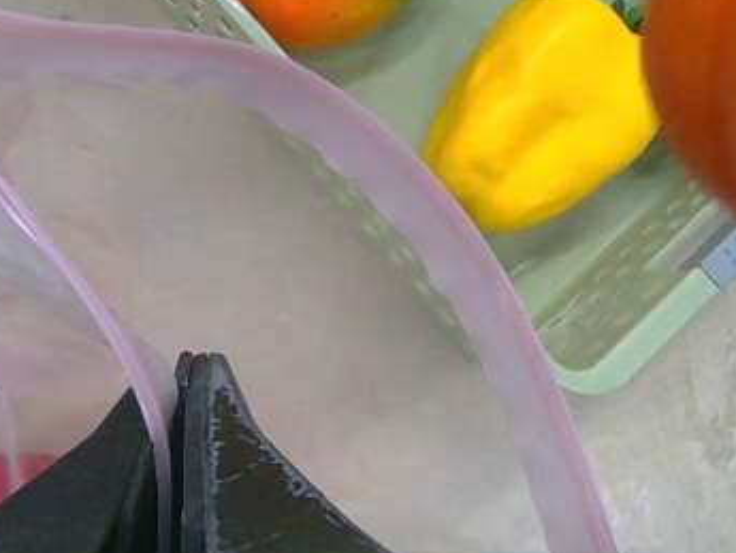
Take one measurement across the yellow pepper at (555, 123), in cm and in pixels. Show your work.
True size ≈ 6.7 cm
Endpoints: (485, 38), (603, 181)
Size in pixels = √((603 - 485)² + (181 - 38)²) = 185 px
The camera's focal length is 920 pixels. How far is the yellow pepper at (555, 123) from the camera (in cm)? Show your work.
Distance = focal length · true size / size in pixels = 920 · 6.7 / 185 = 33.3 cm
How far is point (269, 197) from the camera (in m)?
0.374
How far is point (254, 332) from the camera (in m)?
0.364
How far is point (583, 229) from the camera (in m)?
0.384
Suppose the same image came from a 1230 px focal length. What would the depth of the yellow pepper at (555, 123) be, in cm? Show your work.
Distance = focal length · true size / size in pixels = 1230 · 6.7 / 185 = 44.5 cm
